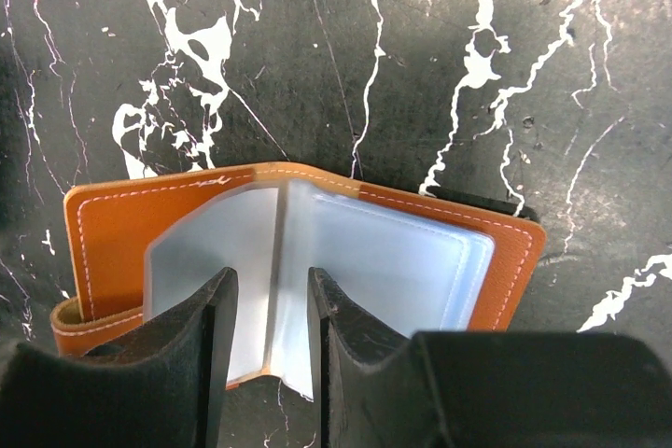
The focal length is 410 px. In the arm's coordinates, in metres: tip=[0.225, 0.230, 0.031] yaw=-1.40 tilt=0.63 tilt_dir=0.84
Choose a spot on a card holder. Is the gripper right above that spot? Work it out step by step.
Card holder: pixel (274, 229)
Where the gripper would land: (286, 258)
Error right in the picture ≈ -0.004 m
Error up in the picture ≈ 0.013 m
Picture right, in the arm's axes = (cos(yaw), sin(yaw)) = (cos(-1.40), sin(-1.40)) = (0.170, -0.985)
Picture up, in the arm's axes = (-sin(yaw), cos(yaw)) = (0.985, 0.170)
Move = error right × picture right + error up × picture up = -0.004 × (0.170, -0.985) + 0.013 × (0.985, 0.170) = (0.012, 0.006) m
Target = tip + move = (0.225, 0.230) + (0.012, 0.006) = (0.237, 0.236) m
Length of the move = √(0.012² + 0.006²) = 0.013 m
Lined up (within 0.02 m)? 0.013 < 0.02, so yes
